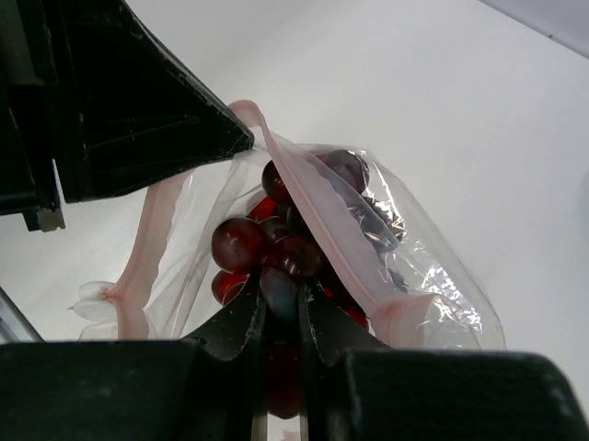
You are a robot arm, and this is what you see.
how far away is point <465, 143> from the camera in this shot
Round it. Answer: Approximately 43 cm
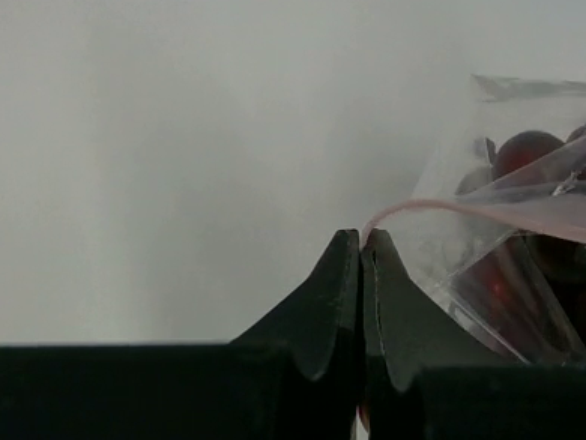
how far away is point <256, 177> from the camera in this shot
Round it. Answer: Approximately 36 cm
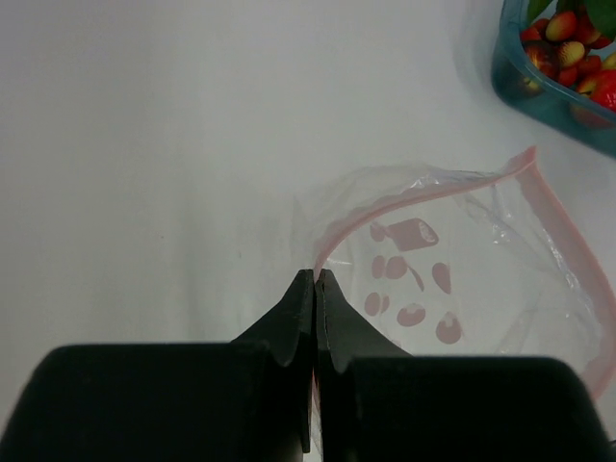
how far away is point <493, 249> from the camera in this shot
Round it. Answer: Approximately 49 cm
